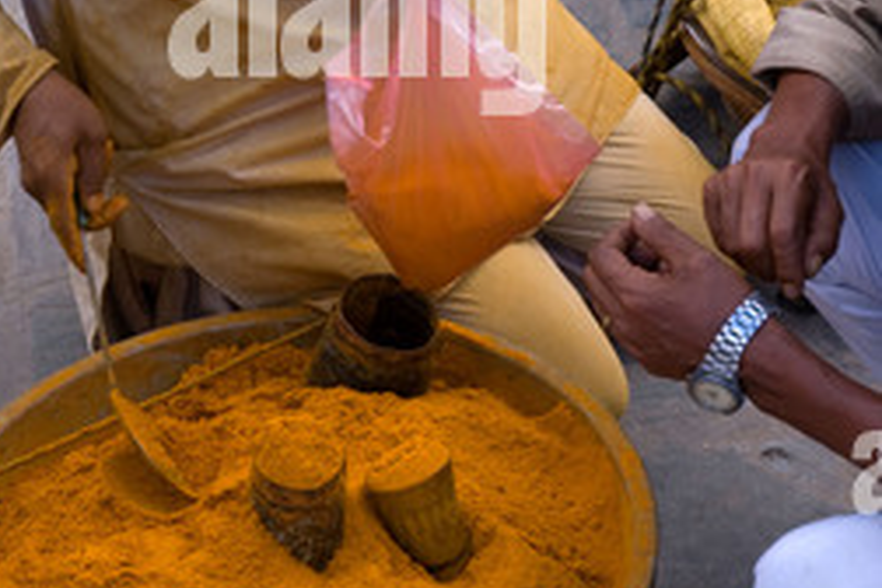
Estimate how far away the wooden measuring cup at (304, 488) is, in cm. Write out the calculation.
Edges: (315, 425), (315, 571)
True span: about 15.5 cm
Apparent span = 571 - 425 = 146 px
Focal length: about 2060 px
Distance = focal length * true span / apparent span = 2060 * 15.5 / 146 = 218.7 cm
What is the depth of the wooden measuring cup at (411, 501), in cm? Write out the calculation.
Edges: (401, 448), (442, 577)
True span: about 14.6 cm
Apparent span = sqrt((442 - 401)^2 + (577 - 448)^2) = 135 px
Distance = focal length * true span / apparent span = 2060 * 14.6 / 135 = 222.8 cm
